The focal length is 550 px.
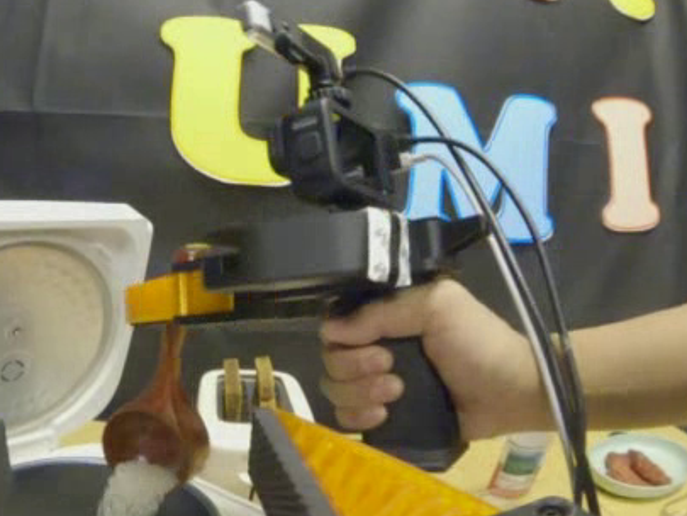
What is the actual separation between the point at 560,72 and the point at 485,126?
24.6cm

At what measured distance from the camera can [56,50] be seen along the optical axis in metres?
0.807

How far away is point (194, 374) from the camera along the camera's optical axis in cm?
93.7

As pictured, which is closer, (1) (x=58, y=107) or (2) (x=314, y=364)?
(1) (x=58, y=107)

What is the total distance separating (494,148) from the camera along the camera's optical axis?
1.037m

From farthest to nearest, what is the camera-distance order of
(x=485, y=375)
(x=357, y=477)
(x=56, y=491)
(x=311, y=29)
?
(x=311, y=29) > (x=56, y=491) > (x=485, y=375) > (x=357, y=477)

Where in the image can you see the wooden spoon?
(160, 428)

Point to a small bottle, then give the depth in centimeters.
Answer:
(519,462), 68.1 centimeters

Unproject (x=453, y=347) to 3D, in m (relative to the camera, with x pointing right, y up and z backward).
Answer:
(0.058, -0.050, -0.267)

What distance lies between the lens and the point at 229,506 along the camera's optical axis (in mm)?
424

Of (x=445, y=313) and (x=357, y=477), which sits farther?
(x=445, y=313)

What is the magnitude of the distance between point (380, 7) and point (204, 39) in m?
0.368

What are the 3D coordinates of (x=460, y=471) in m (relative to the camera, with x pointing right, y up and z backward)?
(0.227, -0.391, -0.829)

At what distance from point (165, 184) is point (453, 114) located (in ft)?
1.888

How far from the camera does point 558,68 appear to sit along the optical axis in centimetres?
105.2

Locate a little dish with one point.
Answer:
[638, 462]

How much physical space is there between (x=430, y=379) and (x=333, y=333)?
0.059 metres

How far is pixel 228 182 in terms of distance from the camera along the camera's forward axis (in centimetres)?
90.6

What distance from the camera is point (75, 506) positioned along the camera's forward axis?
1.446 feet

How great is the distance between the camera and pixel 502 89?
40.87 inches
